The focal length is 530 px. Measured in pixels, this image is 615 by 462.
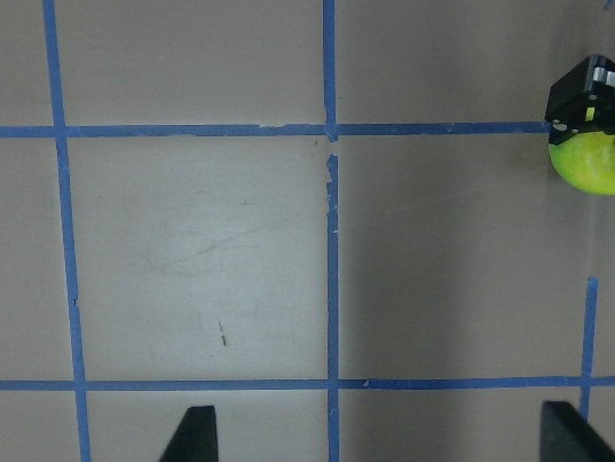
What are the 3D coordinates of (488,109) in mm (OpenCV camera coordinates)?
(157, -106, 454)

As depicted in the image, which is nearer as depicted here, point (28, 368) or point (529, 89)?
point (529, 89)

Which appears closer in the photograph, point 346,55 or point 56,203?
point 346,55

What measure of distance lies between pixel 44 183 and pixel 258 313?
0.22 metres

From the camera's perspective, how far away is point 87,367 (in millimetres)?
512

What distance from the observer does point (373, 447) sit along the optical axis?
513mm

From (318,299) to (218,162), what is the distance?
0.15 m

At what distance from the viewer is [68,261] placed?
495 millimetres

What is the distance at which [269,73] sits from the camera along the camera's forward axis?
458 mm

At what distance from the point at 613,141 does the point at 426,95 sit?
152 mm

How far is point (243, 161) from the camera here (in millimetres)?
472

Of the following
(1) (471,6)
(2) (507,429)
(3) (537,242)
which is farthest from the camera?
(2) (507,429)

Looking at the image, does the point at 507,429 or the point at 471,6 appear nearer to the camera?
the point at 471,6

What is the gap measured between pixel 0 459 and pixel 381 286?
1.336ft

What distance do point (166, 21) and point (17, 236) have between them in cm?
23.5

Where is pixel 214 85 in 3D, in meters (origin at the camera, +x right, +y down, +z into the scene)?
(-0.080, -0.126, 0.462)

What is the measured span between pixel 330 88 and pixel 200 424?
368mm

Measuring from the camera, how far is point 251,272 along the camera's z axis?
48.9 centimetres

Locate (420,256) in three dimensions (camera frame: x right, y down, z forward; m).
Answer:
(0.103, 0.023, 0.479)

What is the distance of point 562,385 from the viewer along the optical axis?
1.619ft

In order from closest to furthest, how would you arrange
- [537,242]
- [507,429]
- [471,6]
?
[471,6] → [537,242] → [507,429]

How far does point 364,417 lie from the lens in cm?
50.8

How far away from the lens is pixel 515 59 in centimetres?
44.6
